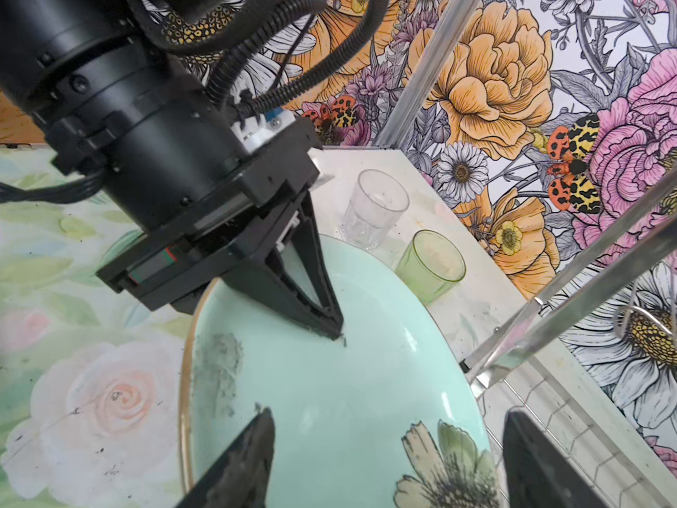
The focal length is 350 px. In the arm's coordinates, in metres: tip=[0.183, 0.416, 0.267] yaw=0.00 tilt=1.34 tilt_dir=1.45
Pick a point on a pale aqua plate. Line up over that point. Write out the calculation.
Pale aqua plate: pixel (383, 455)
Where the gripper would land: (299, 506)
Gap right in the image ~ 0.047 m
Gap up in the image ~ 0.029 m
Image right, in the arm's axes = (cos(yaw), sin(yaw)) = (cos(0.00), sin(0.00)) = (1.000, 0.000)
Image up, in the arm's axes = (-sin(yaw), cos(yaw)) = (0.000, 1.000)
Move = gap right * image right + gap up * image up = 0.047 * (1.000, 0.000) + 0.029 * (0.000, 1.000) = (0.047, 0.029) m
New position = tip + move = (0.183, 0.416) + (0.047, 0.029) = (0.230, 0.445) m
Length of the move = sqrt(0.047**2 + 0.029**2) = 0.055 m
Lined up to begin with (within 0.02 m)? 0.055 >= 0.02, so no
